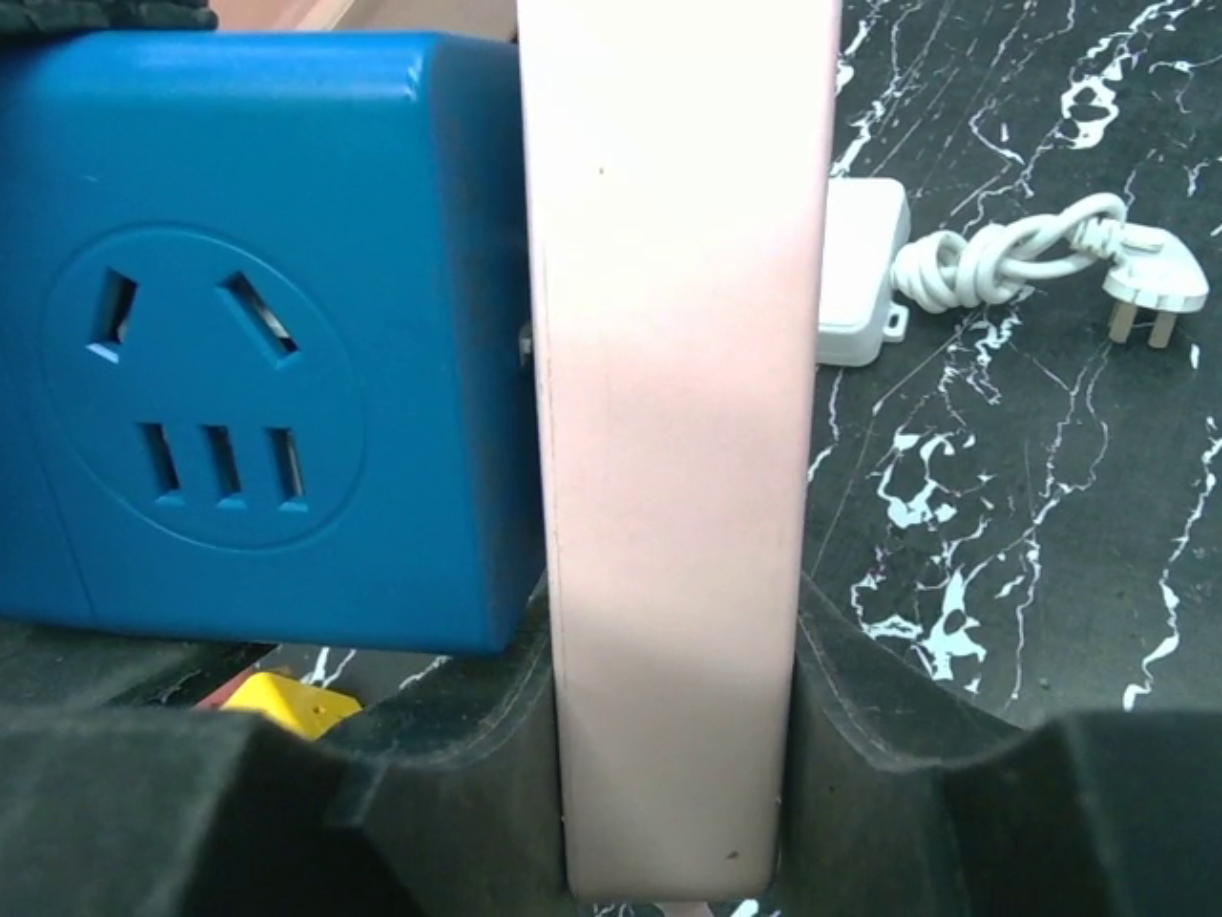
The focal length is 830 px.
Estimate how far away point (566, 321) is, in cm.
7.7
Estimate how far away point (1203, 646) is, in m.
0.26
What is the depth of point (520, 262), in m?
0.08
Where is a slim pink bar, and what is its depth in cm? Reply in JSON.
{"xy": [680, 90], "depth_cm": 7.0}
